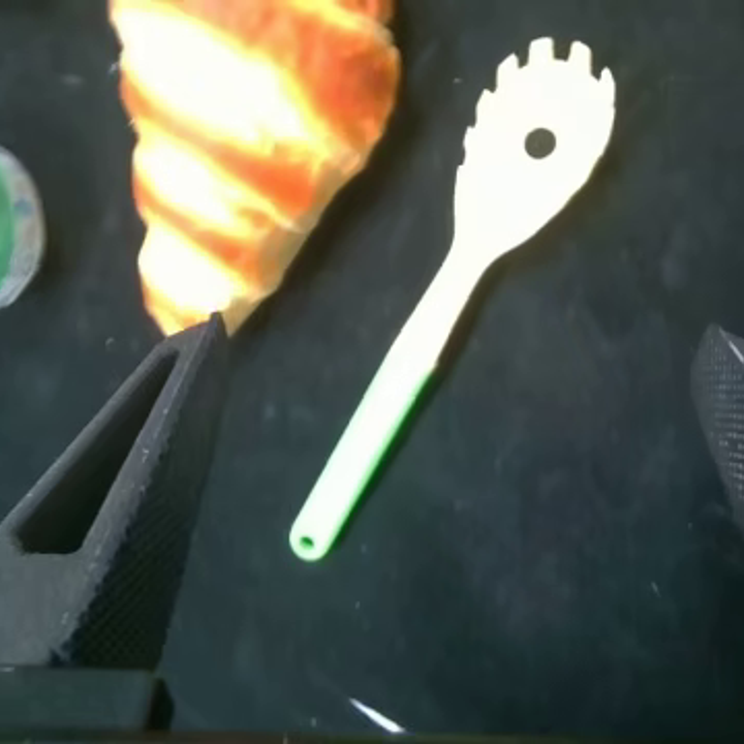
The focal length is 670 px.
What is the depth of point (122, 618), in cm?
8.5
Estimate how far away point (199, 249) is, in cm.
19.2
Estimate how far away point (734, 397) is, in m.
0.119
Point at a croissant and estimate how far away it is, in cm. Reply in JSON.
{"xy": [257, 75], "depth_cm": 17.2}
